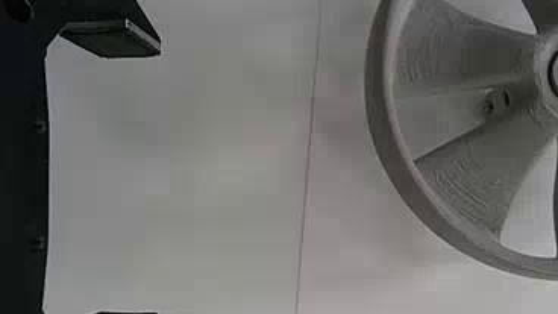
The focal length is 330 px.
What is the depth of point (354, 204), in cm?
34.5
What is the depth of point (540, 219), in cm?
32.9
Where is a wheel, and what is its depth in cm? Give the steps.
Position in the image: (554, 78)
Edge pixels: (504, 28), (504, 269)
Span in the image = 269 - 28 = 241 px
Real span: about 17.0 cm
Distance = focal length * real span / span in the image = 330 * 17.0 / 241 = 23.3 cm
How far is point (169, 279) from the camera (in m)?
0.360
